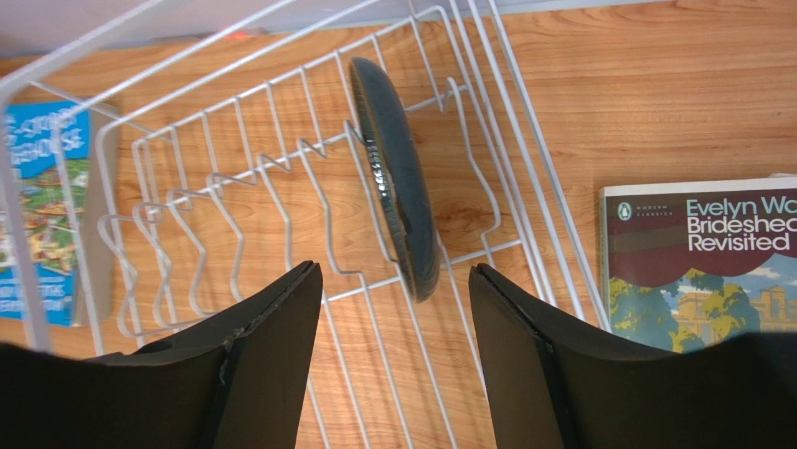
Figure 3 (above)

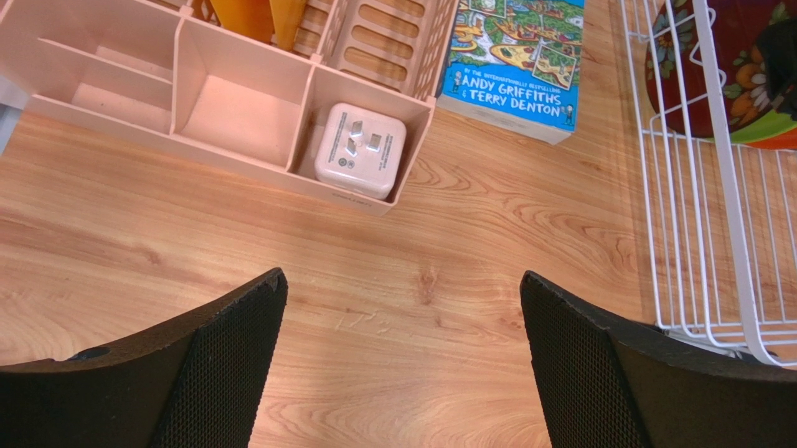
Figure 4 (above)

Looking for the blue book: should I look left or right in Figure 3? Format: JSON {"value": "left"}
